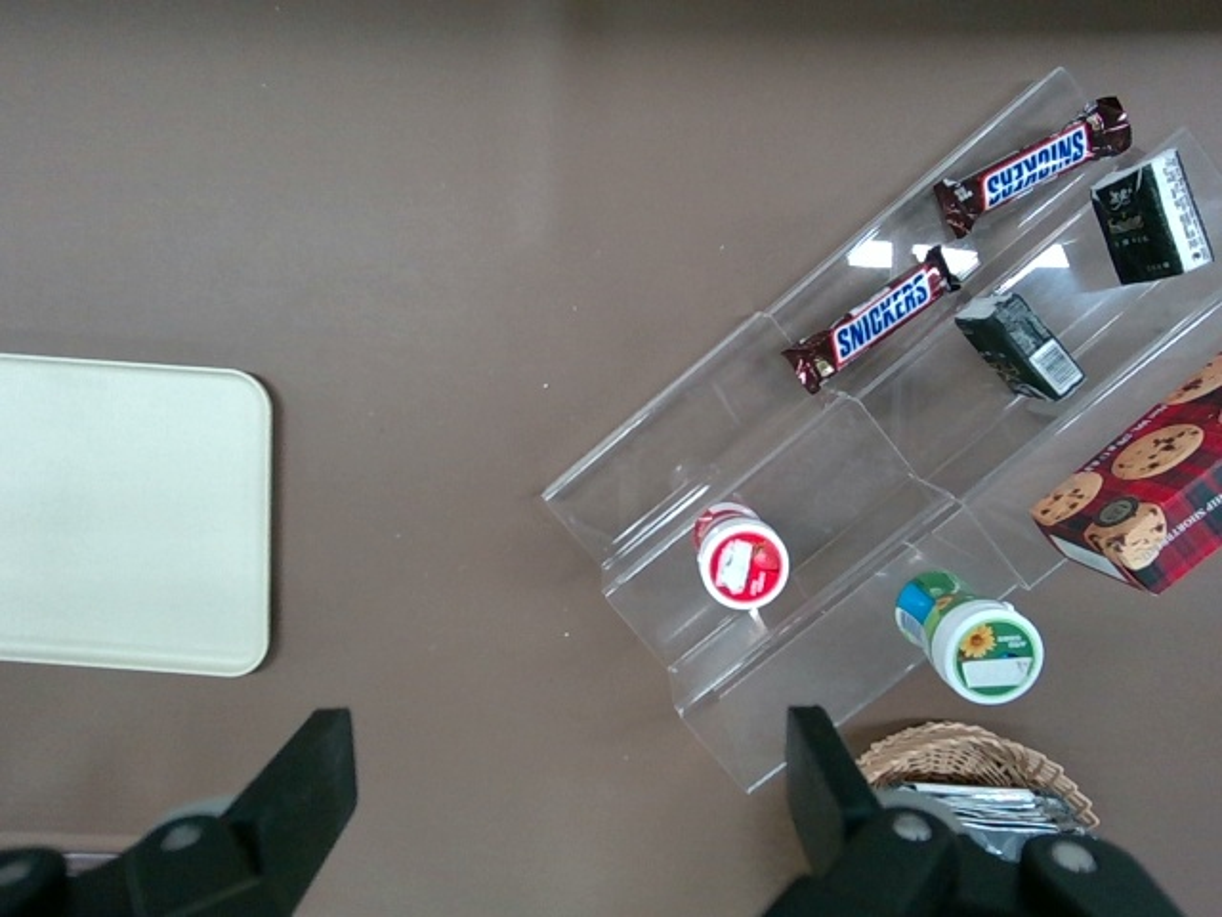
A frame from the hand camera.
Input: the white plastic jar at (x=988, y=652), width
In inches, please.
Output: About 2 in.
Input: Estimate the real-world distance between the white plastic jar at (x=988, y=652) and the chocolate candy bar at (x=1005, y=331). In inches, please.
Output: About 8 in.
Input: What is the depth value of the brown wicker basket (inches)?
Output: About 23 in.
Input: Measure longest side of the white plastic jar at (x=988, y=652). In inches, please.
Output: About 3 in.
